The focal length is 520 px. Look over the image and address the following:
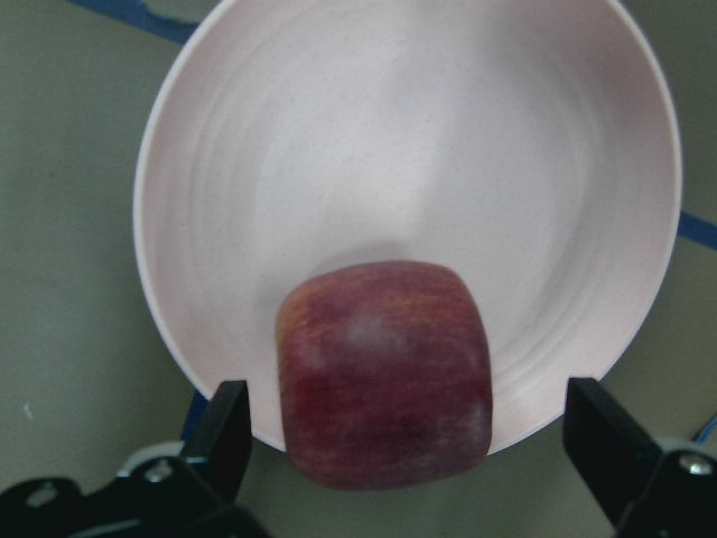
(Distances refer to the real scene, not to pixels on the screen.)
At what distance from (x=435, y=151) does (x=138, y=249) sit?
0.368 feet

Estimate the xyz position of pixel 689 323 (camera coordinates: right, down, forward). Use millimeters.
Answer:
(150, 26, 244)

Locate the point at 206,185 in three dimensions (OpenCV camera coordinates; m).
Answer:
(-0.057, -0.029, 0.187)

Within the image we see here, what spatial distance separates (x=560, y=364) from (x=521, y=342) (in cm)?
1.8

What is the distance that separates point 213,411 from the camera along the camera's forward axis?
0.124 m

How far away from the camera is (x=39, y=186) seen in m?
0.191

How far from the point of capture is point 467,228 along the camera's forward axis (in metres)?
0.212

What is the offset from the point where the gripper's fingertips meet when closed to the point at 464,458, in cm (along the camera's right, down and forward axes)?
(1.8, 2.0, 0.1)

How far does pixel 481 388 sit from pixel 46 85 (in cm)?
17.8

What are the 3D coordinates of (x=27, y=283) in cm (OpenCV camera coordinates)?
(-13.0, 0.6, 20.0)

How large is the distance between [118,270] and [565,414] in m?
0.167

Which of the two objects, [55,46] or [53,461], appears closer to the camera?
[55,46]

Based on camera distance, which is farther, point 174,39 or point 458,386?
point 174,39

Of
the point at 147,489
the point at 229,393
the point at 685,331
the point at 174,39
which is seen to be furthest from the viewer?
the point at 685,331

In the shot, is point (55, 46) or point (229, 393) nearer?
point (229, 393)

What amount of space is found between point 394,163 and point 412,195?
1.5 centimetres

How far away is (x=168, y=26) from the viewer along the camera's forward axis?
18.1 cm

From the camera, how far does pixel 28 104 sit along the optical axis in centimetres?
18.3

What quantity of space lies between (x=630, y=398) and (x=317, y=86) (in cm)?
20.3

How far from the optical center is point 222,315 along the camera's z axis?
0.200 metres

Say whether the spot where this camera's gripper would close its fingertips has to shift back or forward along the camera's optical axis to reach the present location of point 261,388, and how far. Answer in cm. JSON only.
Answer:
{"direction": "forward", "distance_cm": 4.5}

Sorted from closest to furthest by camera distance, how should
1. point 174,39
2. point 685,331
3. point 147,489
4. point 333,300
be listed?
point 147,489 → point 333,300 → point 174,39 → point 685,331

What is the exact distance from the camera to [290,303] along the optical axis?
172 mm

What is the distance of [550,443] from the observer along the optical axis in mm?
253

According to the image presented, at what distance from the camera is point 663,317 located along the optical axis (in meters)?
0.241

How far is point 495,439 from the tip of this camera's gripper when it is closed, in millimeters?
83

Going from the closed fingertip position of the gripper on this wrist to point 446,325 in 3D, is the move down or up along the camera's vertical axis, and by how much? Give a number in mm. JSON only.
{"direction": "up", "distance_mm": 21}
